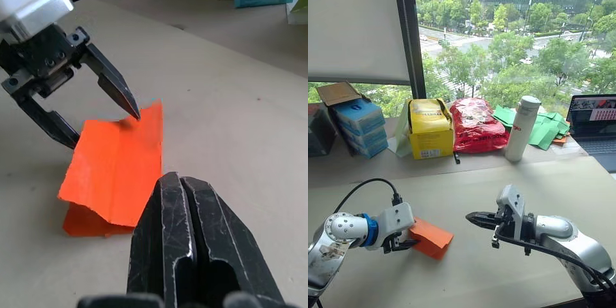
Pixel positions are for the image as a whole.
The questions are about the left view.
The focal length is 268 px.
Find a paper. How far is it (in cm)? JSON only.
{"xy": [116, 169], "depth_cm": 21.2}
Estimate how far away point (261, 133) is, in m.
0.23
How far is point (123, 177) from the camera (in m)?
0.21
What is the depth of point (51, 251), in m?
0.18
